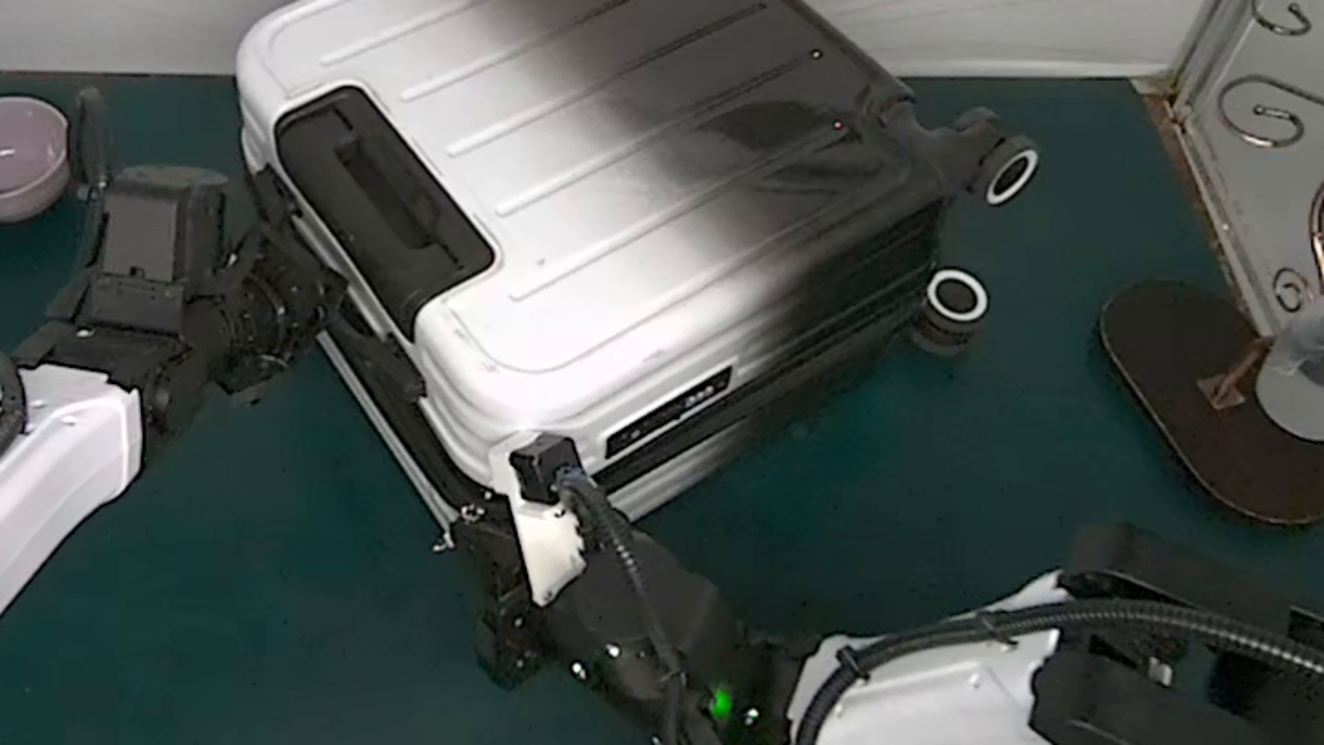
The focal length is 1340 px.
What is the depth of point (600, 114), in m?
0.902
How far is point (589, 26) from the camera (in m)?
0.954
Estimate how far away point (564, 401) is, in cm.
77.2
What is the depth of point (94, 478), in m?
0.601
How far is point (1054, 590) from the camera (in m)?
0.539
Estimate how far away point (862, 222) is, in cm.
84.6
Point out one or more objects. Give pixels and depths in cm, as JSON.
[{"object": "metal scroll glass stand", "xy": [1180, 379], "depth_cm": 102.1}]
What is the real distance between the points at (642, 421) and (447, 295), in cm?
14.5
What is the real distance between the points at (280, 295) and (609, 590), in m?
0.268
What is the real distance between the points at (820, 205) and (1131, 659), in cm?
36.8
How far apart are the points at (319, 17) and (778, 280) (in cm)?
37.8
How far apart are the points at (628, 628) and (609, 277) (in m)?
0.228
